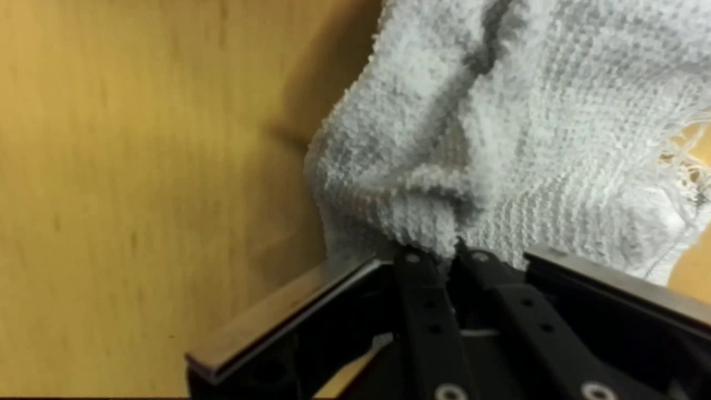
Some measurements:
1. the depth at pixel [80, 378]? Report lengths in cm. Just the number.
23.7
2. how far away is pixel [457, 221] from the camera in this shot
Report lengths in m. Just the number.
0.136
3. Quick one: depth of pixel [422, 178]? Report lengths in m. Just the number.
0.129
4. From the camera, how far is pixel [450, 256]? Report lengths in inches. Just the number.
5.2
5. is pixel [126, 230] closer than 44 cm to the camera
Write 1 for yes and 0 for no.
1
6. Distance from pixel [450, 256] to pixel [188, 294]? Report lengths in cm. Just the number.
15.1
